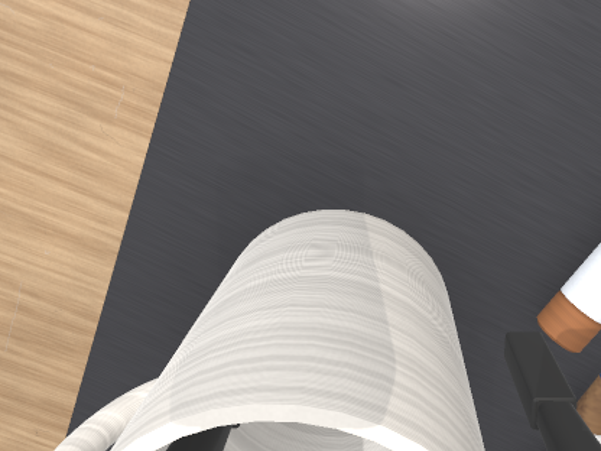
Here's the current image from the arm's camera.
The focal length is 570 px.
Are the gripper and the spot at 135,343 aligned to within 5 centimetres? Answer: no
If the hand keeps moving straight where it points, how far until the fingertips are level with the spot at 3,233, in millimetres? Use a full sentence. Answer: The forward distance from the fingertips along the tool axis to the spot at 3,233 is 39 millimetres.
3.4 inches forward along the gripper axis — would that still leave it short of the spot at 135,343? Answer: no
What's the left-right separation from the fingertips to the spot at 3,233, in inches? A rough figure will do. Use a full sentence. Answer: The lateral move that lines the hand up with the spot at 3,233 is 5 inches left.
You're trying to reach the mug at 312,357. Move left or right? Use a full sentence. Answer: To center on the mug at 312,357, the arm must translate left.
